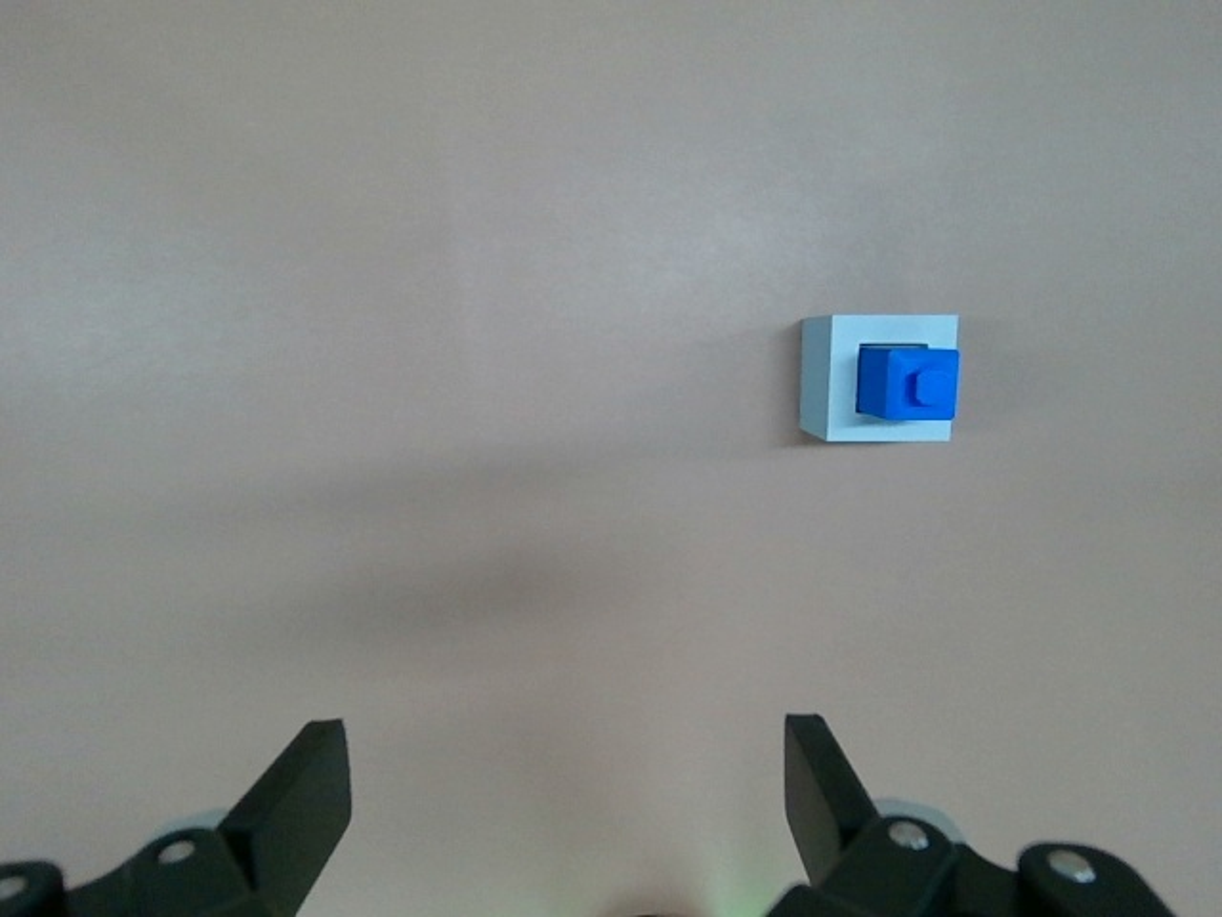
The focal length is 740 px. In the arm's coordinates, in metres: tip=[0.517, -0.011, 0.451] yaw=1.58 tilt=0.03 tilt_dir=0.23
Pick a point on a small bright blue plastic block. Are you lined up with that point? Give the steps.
Small bright blue plastic block: pixel (905, 383)
Spot straight below the gripper: (606, 435)
Gap right in the image: about 0.201 m
Gap up in the image: about 0.045 m
Image right, in the arm's axes = (cos(yaw), sin(yaw)) = (cos(1.58), sin(1.58)) = (-0.009, 1.000)
Image up, in the arm's axes = (-sin(yaw), cos(yaw)) = (-1.000, -0.009)
Move = gap right * image right + gap up * image up = 0.201 * (-0.009, 1.000) + 0.045 * (-1.000, -0.009) = (-0.047, 0.201) m
Target = tip + move = (0.517, -0.011) + (-0.047, 0.201) = (0.470, 0.190) m
Distance to move = sqrt((-0.047)^2 + 0.201^2) = 0.206 m
Lined up (within 0.02 m)? 0.206 >= 0.02, so no
